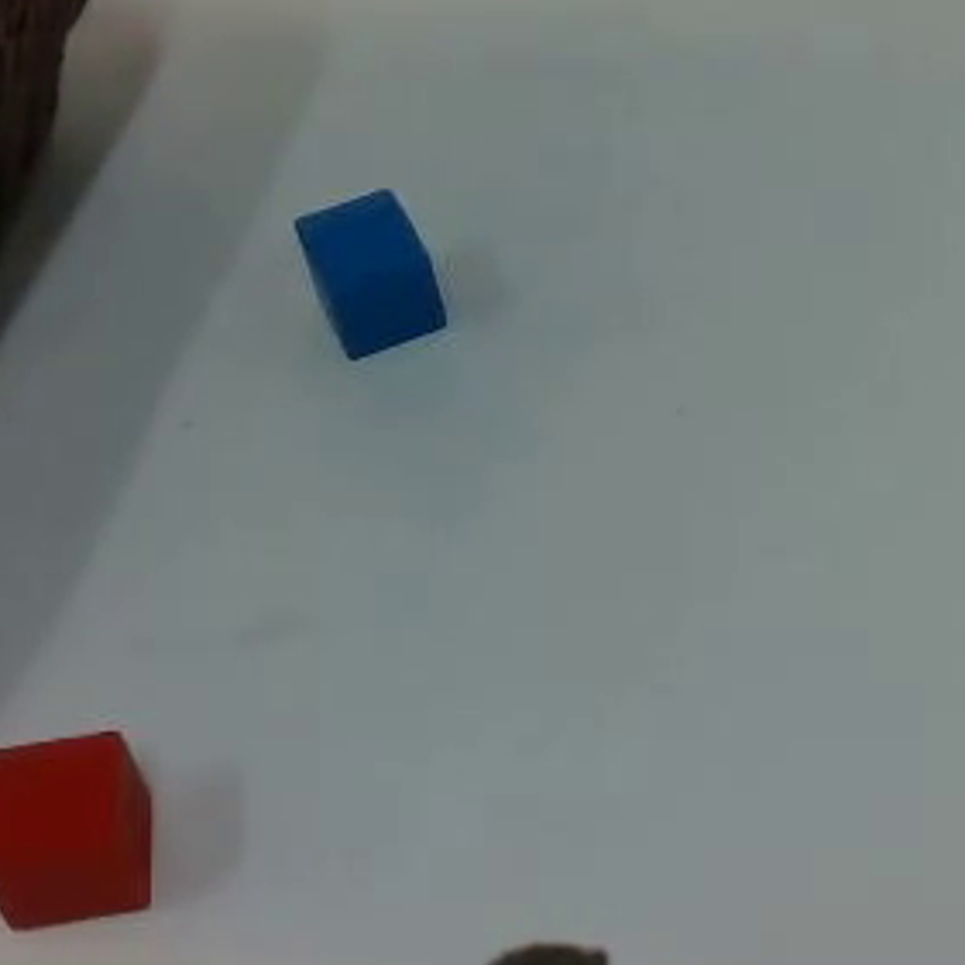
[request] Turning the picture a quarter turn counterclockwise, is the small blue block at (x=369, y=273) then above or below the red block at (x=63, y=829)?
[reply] above
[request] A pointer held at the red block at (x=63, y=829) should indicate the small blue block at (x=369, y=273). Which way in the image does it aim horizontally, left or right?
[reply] right
